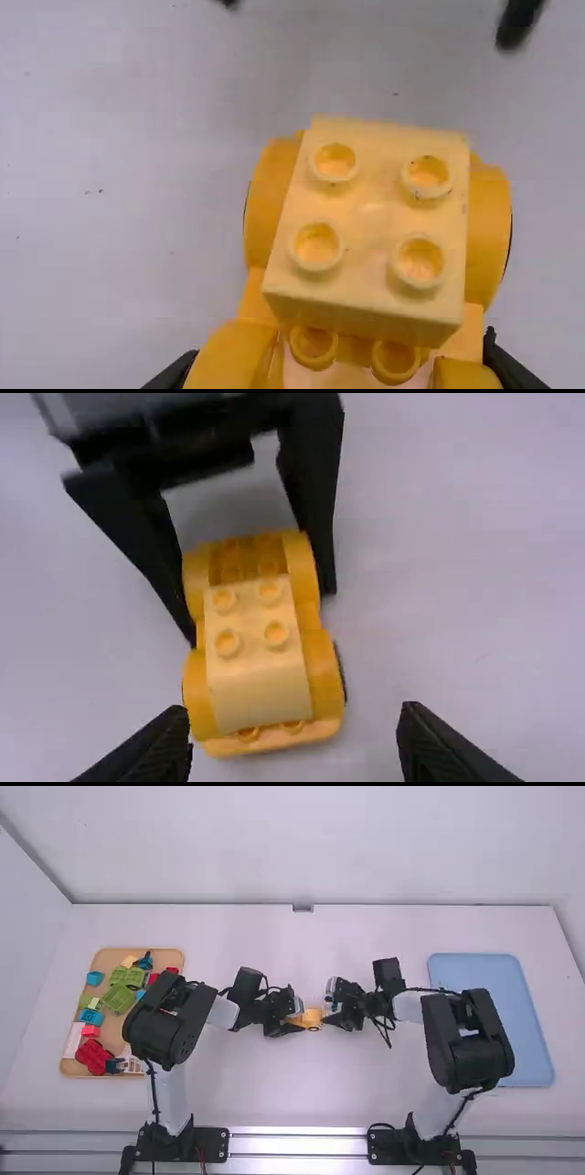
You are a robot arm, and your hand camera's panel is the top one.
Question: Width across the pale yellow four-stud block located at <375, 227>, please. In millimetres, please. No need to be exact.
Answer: About 33 millimeters.

